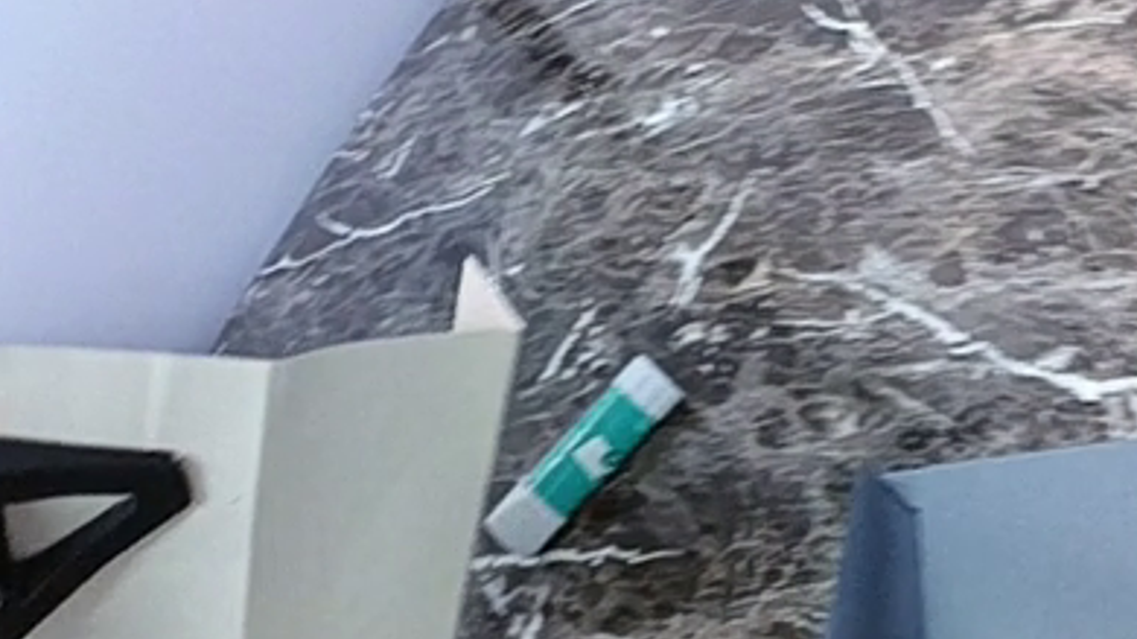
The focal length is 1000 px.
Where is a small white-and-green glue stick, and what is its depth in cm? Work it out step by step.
Position in the image: (645, 392)
Endpoints: (502, 547), (662, 373)
Size in the image = √((662 − 502)² + (547 − 373)²) = 236 px
Physical size ≈ 9.0 cm
Distance from the camera = focal length × physical size / size in the image = 1000 × 9.0 / 236 = 38.1 cm
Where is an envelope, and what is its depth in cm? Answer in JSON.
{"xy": [307, 582], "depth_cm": 27.7}
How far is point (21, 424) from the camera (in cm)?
22.2
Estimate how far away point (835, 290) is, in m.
0.368
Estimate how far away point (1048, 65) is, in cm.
35.8
